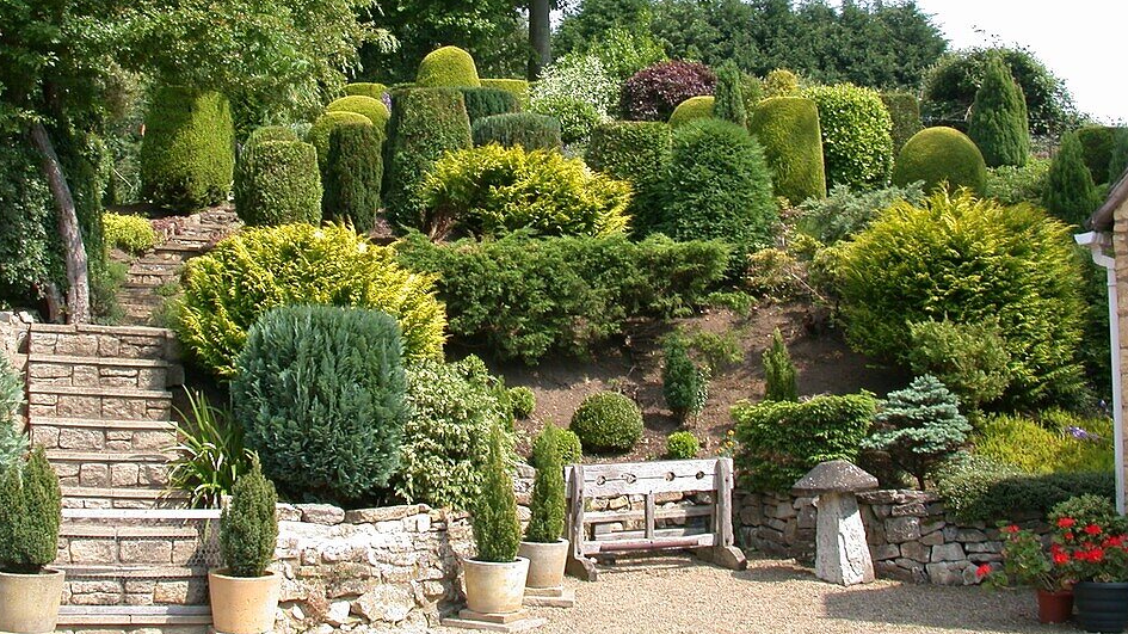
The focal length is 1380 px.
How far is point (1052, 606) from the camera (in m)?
10.281
